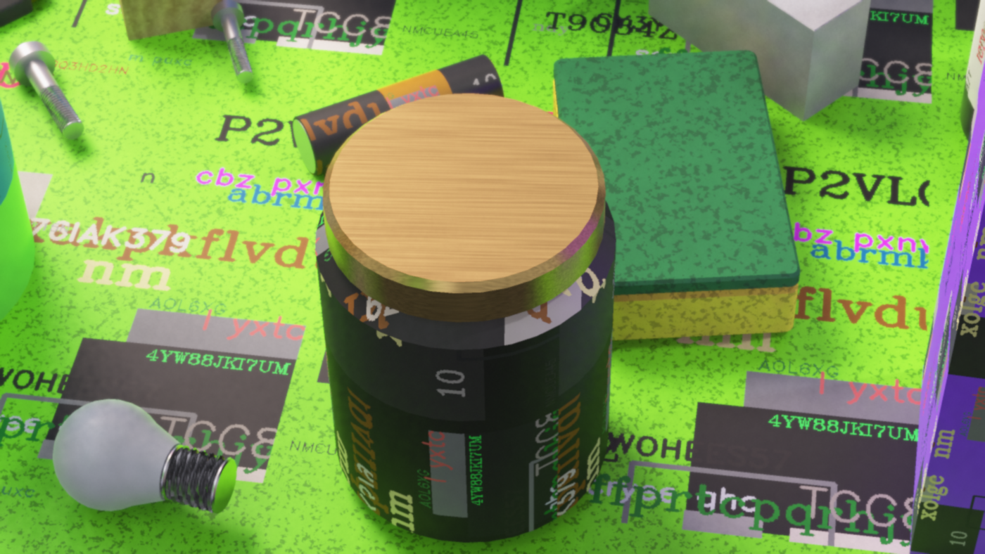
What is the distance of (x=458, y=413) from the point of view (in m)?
0.582

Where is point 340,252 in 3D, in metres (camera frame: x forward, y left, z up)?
(0.567, 0.039, 0.006)

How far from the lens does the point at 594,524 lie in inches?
25.02

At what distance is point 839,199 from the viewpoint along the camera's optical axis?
725 millimetres

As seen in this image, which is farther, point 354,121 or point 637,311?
point 354,121

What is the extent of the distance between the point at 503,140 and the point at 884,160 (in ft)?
0.651

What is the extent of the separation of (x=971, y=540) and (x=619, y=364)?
0.404 ft

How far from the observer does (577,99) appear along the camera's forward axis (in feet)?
2.361

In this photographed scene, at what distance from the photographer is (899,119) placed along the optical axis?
29.58 inches

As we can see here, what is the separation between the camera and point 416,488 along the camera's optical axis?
0.610 m

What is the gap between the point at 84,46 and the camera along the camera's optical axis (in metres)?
0.783

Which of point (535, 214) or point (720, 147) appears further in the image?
point (720, 147)

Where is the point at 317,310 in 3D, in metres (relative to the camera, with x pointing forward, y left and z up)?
(0.694, 0.056, -0.011)

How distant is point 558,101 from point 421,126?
13.6 cm

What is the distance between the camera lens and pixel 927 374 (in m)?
0.648

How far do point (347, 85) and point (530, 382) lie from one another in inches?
8.66

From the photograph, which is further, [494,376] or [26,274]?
[26,274]
